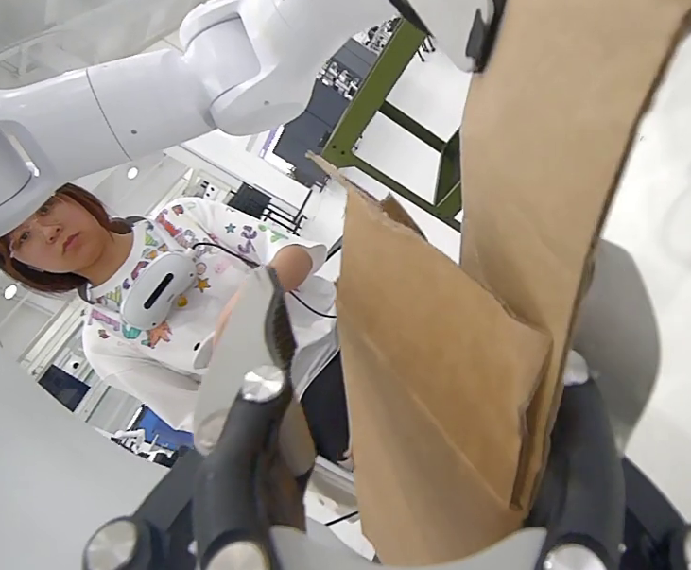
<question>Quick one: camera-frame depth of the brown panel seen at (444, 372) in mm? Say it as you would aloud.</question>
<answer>ninety-seven millimetres</answer>
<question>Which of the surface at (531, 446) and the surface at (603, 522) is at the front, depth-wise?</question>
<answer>the surface at (603, 522)</answer>
